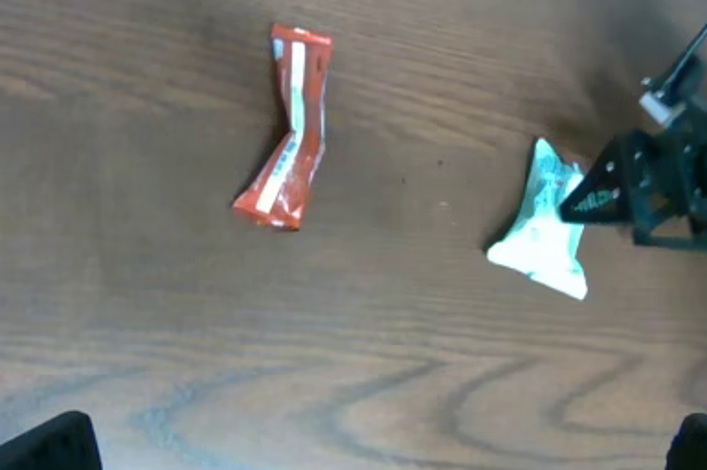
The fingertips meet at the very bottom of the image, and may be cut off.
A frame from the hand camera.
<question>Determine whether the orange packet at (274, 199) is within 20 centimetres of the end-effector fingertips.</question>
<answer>No</answer>
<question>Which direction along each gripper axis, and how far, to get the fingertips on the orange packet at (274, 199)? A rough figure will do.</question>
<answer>Left by 0.08 metres / down by 0.09 metres / forward by 0.33 metres</answer>
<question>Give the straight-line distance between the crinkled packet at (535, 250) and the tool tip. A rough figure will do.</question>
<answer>0.42 metres</answer>
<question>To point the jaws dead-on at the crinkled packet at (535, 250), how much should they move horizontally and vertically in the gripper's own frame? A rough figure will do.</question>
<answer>Right by 0.13 metres / down by 0.16 metres</answer>
